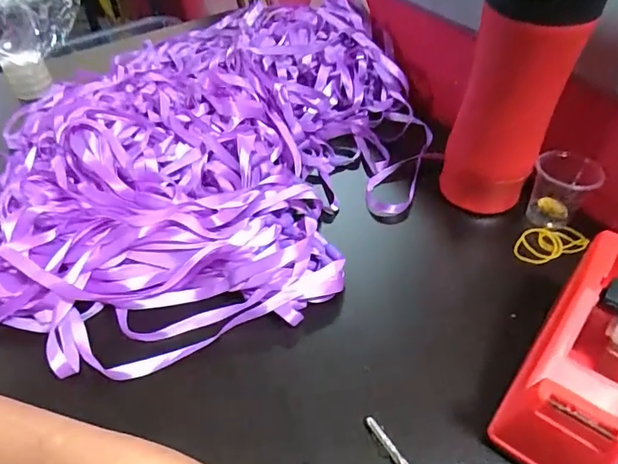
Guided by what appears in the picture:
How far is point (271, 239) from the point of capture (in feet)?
1.197

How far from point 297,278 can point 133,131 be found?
0.241 metres

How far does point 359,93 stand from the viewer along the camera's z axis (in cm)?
53.6

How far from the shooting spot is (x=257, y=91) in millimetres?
506

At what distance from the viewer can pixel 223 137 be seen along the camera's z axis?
0.443m

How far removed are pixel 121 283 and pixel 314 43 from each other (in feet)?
1.109

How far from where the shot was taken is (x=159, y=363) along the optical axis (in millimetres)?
328

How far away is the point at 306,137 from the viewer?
50.4 centimetres

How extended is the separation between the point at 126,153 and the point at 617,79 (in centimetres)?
41.6

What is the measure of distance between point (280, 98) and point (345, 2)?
189 millimetres

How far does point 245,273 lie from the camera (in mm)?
354

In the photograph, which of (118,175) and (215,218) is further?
(118,175)

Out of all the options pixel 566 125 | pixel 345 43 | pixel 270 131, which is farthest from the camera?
pixel 345 43

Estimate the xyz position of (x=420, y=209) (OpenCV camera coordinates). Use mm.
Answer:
(119, -24, 511)

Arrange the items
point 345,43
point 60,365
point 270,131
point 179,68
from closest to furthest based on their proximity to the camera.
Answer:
point 60,365 < point 270,131 < point 345,43 < point 179,68

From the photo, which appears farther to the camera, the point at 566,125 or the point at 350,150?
the point at 350,150

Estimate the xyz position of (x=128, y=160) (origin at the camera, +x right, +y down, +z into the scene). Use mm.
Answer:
(-169, -67, 432)

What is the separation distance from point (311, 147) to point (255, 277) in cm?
19.8

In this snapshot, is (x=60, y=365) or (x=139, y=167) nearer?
(x=60, y=365)

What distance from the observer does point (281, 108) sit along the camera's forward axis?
51.1 centimetres

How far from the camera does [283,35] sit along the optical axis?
56.4 centimetres

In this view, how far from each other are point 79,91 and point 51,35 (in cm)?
11.8

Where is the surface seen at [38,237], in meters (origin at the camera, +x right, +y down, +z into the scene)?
(-0.220, 0.005, 0.371)
